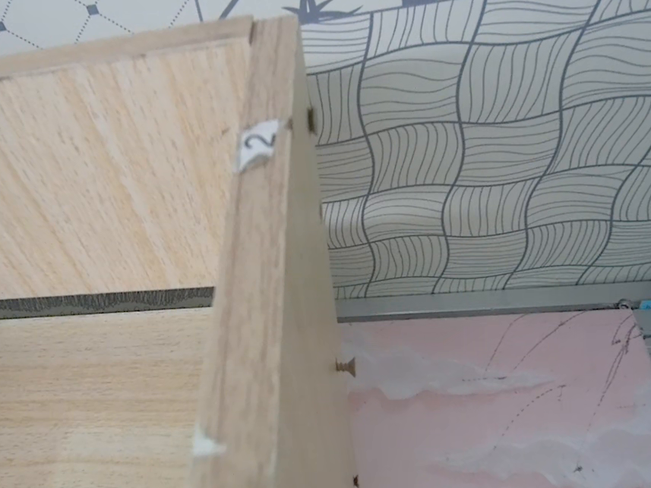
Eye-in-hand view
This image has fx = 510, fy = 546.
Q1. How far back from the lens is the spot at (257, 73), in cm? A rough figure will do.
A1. 12 cm

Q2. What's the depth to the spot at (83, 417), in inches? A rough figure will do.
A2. 8 in

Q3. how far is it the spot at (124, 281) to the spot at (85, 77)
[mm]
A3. 77 mm

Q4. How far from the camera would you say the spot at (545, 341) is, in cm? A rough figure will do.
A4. 48 cm

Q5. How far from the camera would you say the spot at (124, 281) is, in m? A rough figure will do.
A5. 0.19 m

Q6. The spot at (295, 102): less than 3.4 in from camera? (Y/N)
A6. N

